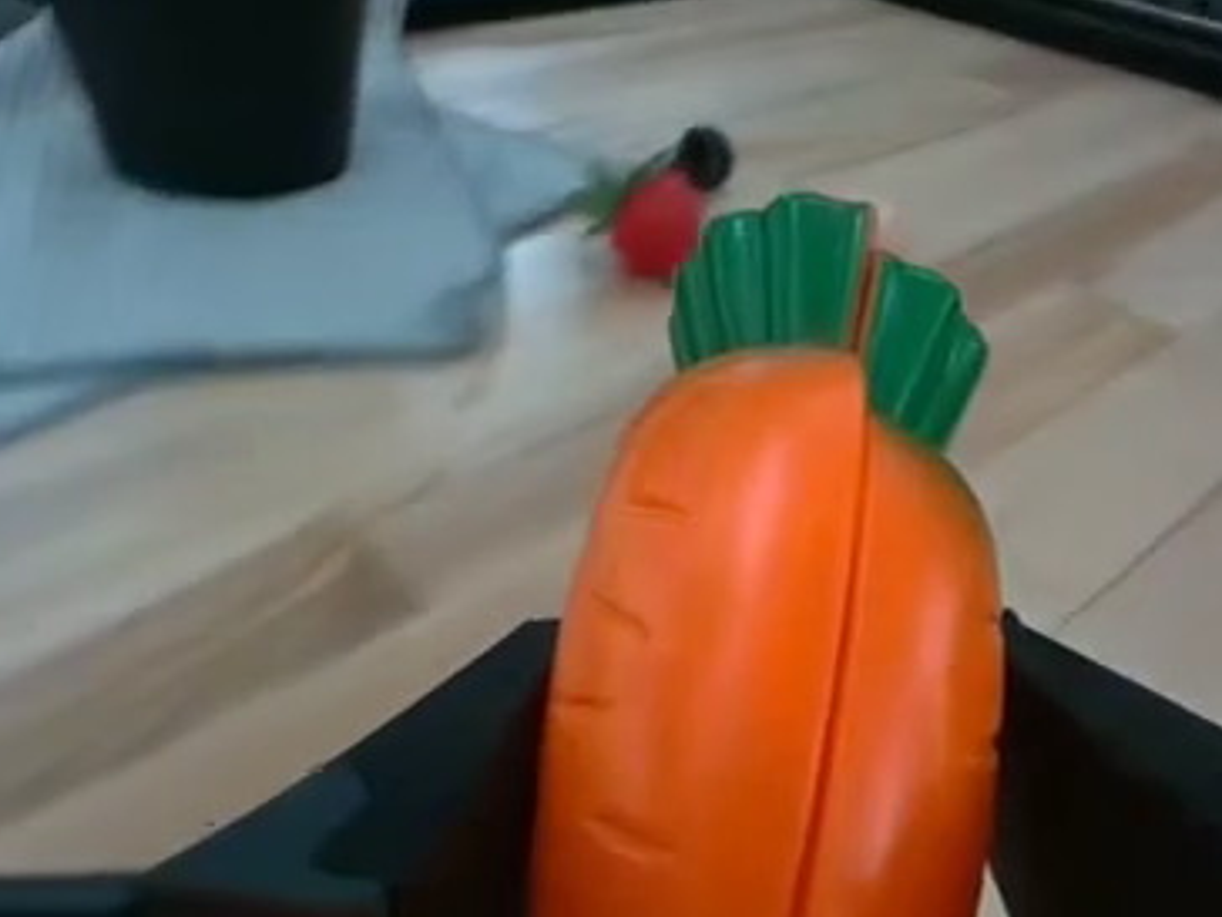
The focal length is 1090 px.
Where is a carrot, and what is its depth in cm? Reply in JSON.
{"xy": [773, 696], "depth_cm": 7.7}
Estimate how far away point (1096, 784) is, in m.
0.077
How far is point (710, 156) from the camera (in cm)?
41.5
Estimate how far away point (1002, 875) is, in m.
0.094
